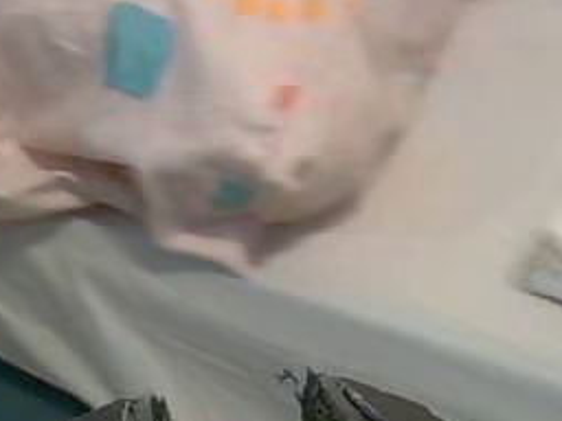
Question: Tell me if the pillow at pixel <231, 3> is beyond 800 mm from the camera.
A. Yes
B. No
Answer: B.

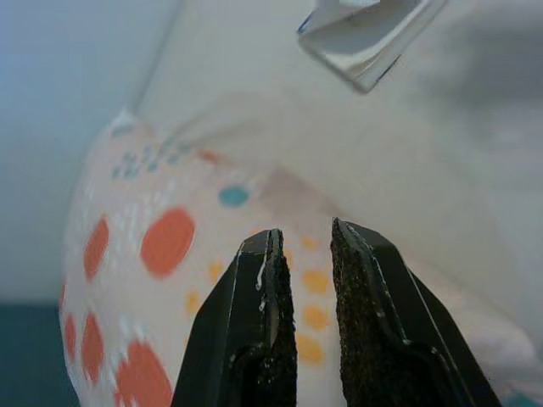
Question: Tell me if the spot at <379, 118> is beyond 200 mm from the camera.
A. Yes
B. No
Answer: A.

